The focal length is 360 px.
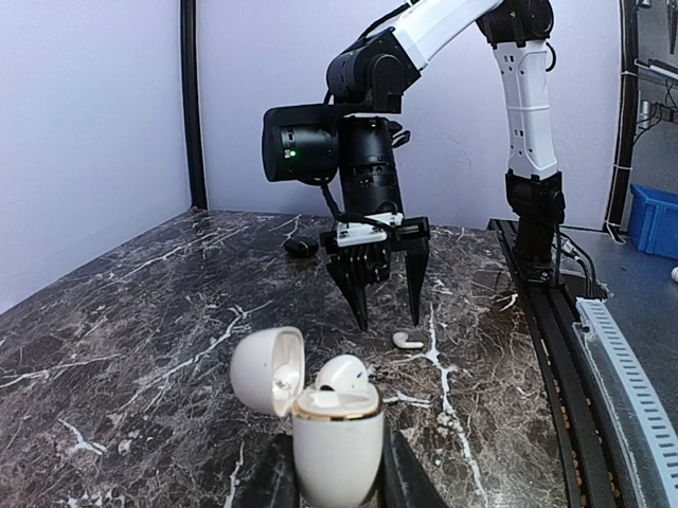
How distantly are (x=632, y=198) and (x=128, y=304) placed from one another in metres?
0.971

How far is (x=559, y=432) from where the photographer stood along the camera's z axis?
230 millimetres

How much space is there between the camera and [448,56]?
635 millimetres

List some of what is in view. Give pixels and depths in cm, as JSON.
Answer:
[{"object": "lid", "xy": [265, 368], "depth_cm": 7.7}, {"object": "loose earbud", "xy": [400, 340], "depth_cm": 35.2}, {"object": "charging case", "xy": [337, 439], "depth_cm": 7.1}]

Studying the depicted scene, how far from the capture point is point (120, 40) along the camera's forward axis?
1.886ft

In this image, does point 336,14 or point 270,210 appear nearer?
point 336,14

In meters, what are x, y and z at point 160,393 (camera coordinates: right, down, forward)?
(-0.154, 0.125, 0.289)

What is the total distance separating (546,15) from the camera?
12.79 inches

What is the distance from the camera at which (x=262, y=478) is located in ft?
0.226

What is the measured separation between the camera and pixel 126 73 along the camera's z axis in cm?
61.8

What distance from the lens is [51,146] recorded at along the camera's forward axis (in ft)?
1.585

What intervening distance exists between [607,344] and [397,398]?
25.8cm

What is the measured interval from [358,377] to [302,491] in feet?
0.127

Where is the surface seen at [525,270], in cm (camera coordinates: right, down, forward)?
(28.8, 2.2, 48.3)

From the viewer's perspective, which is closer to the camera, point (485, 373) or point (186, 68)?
point (485, 373)

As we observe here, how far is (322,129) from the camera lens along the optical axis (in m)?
0.312

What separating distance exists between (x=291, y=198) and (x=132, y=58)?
49.9cm

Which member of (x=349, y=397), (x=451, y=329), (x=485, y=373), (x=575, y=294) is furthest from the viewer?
(x=575, y=294)
